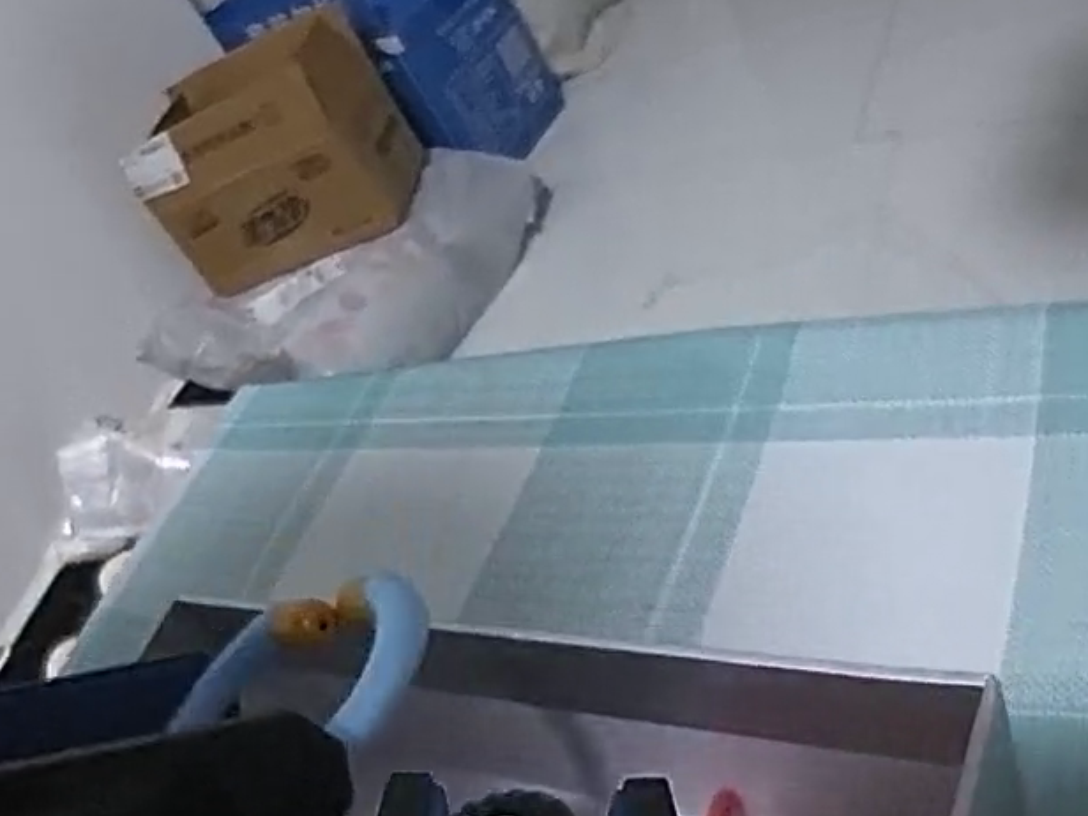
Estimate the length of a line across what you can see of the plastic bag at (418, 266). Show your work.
True span ≈ 43.7 cm
Edges: (213, 388), (540, 195)
Apparent span = √((540 - 213)² + (388 - 195)²) = 380 px
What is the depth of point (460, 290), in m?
1.16
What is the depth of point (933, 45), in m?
1.17
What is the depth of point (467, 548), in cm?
30.5
